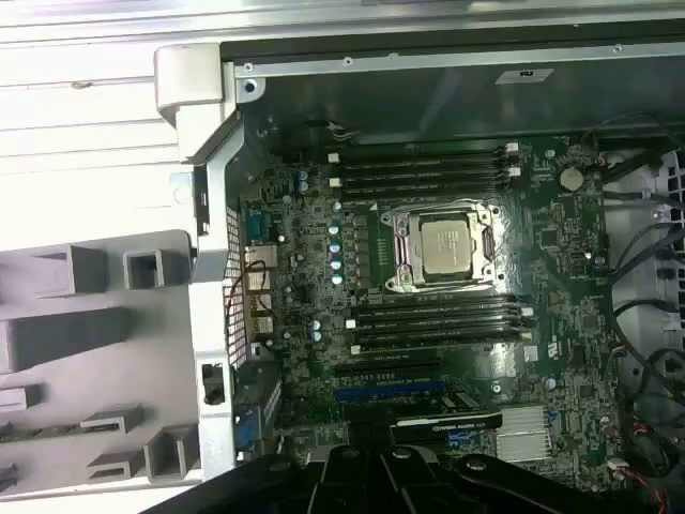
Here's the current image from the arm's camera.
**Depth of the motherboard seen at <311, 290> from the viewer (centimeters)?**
35.5 centimeters.

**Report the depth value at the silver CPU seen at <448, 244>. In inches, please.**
13.8 inches.

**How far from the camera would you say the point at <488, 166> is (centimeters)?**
35.8 centimeters.

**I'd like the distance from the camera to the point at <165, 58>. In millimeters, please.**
210 millimeters.

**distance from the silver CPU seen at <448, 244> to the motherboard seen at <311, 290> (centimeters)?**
12.0 centimeters.

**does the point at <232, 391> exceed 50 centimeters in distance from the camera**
No.

